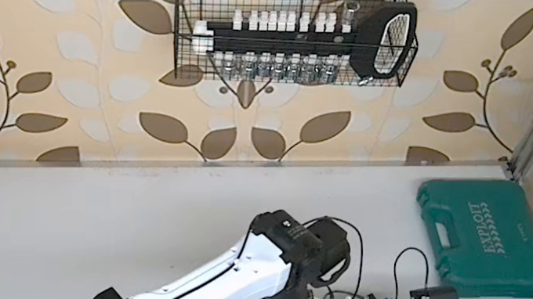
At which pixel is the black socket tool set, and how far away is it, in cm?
(363, 40), 84.8 cm
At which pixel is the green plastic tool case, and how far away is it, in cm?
(487, 239), 103.6 cm
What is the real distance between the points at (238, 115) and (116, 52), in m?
0.273
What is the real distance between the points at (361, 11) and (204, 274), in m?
0.458
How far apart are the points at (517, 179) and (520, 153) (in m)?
0.064
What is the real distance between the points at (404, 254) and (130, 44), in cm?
59.4
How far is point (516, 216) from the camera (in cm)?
108.5
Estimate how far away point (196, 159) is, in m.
1.262
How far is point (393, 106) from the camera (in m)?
1.149
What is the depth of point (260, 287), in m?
0.615
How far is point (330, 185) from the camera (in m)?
1.201
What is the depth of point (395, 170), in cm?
122.8
